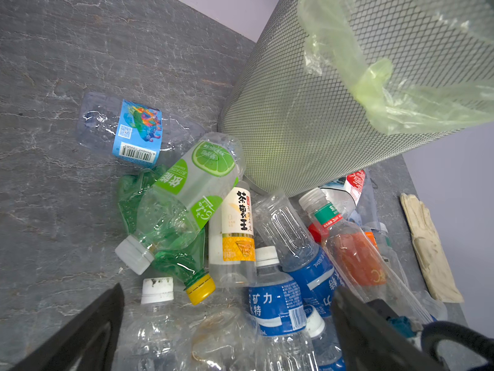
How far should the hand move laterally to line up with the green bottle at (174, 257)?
47mm to the left.
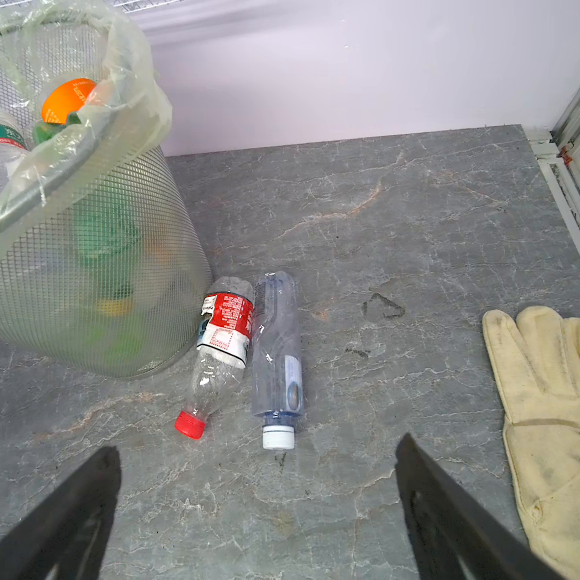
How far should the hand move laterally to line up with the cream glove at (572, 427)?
294mm to the right.
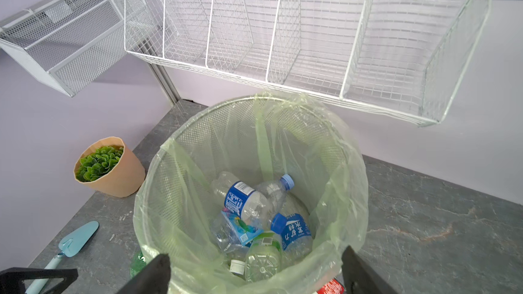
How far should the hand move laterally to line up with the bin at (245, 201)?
15mm to the left.
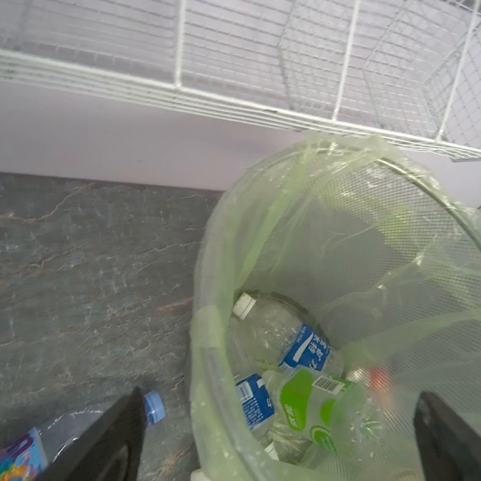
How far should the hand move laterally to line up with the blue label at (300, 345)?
41mm to the right.
